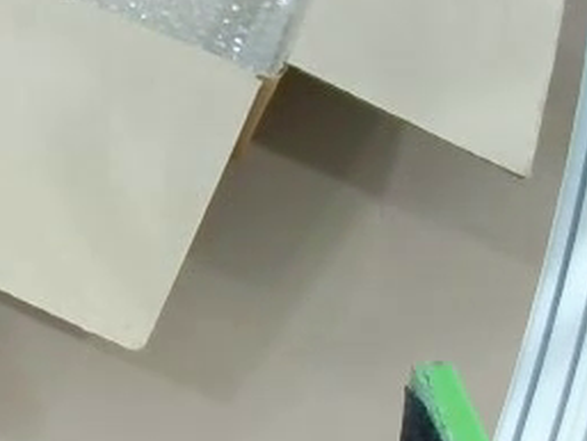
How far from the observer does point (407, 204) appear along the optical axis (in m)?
0.462

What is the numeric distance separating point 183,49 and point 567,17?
309 mm

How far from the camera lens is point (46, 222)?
33.2 centimetres

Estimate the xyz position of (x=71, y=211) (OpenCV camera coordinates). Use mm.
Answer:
(-91, -3, 334)

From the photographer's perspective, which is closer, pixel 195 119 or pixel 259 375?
pixel 195 119

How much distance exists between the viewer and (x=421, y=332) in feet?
1.447

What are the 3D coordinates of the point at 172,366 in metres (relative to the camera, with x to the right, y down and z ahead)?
(-0.059, 0.073, 0.404)

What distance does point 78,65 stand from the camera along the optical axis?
0.339 metres

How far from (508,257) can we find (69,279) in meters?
0.255

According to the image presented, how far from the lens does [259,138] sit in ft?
1.486

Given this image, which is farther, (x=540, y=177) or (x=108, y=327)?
(x=540, y=177)

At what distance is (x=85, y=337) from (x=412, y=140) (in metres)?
0.215

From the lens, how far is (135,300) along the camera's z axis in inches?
13.20

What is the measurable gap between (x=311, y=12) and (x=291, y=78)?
0.115 m

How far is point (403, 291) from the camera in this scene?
446 mm

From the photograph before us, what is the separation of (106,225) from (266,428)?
0.458 feet

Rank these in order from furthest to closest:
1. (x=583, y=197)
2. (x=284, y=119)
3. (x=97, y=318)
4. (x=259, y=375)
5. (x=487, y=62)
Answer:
(x=583, y=197)
(x=284, y=119)
(x=259, y=375)
(x=487, y=62)
(x=97, y=318)

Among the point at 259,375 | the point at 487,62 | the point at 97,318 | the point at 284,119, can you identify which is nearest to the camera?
the point at 97,318

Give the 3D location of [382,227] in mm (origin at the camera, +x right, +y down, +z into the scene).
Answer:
(49, 4, 454)

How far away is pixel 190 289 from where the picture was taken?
0.418 m

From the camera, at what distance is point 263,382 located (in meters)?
0.412

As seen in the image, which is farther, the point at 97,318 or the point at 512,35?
the point at 512,35

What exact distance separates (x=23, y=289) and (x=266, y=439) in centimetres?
14.8
